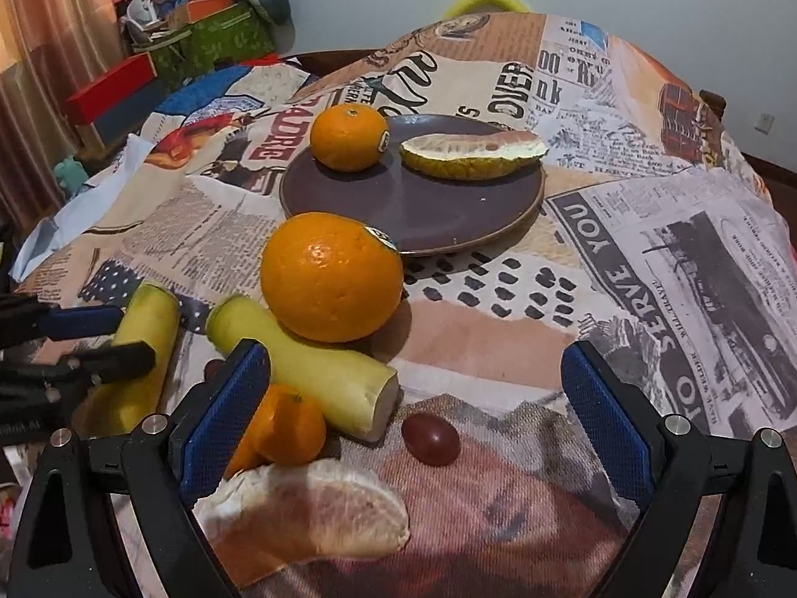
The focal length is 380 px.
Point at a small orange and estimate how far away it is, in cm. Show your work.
Location: (348, 137)
Edge pixels: (309, 138), (389, 138)
Span in pixels = 389 - 309 = 80 px
True span ≈ 6.3 cm
Distance from the camera = focal length * true span / span in pixels = 380 * 6.3 / 80 = 29.9 cm
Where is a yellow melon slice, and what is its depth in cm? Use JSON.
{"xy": [474, 155], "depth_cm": 26.5}
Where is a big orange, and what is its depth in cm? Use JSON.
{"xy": [331, 277], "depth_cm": 14.7}
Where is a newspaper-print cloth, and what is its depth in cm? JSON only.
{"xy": [700, 231], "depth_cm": 23.1}
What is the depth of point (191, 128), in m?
0.400
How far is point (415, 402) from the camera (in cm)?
16.3
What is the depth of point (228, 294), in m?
0.217
